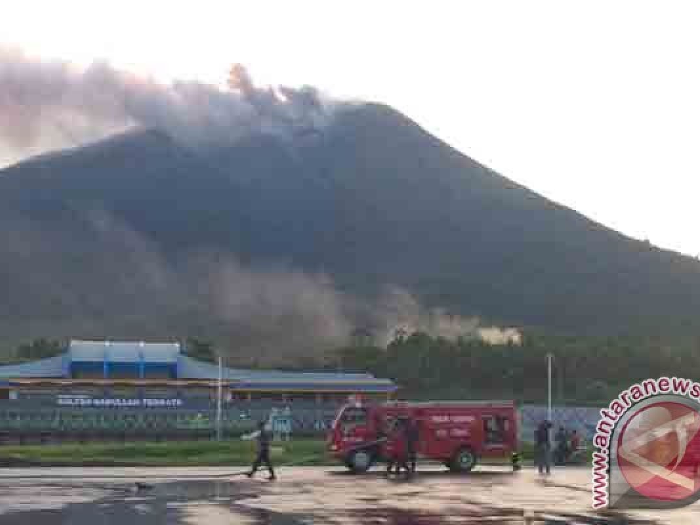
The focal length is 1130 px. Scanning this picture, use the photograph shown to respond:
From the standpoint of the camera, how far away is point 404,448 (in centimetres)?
3434

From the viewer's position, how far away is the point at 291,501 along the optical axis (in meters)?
25.3

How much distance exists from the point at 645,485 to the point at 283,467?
13.5m

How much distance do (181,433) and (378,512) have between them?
43688mm

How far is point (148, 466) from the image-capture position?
127 ft

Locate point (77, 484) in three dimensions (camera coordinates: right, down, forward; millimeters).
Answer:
(-7292, 5934, 30268)

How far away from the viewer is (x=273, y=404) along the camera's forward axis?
68.4 m

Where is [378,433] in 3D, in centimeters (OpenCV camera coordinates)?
(92, 546, 3619)

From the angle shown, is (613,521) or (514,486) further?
(514,486)

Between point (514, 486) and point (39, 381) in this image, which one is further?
point (39, 381)

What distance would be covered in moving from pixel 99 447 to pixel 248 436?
41.9ft

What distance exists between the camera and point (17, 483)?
30.5 m

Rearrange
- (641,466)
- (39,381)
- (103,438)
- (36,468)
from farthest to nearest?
(39,381), (103,438), (36,468), (641,466)

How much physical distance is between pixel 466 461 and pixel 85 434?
3281 centimetres

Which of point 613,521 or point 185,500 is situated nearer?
point 613,521

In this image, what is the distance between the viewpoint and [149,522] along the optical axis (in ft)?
69.6

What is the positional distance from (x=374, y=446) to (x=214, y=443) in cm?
1242

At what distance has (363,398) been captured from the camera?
76062mm

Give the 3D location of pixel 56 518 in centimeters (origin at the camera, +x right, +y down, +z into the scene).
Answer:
(-569, 495, 2192)

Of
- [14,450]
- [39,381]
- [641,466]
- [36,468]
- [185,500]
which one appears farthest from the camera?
[39,381]

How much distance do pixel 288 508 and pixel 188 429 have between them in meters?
42.4

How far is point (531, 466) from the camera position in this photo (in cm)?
4075

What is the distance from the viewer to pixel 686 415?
25.5 m
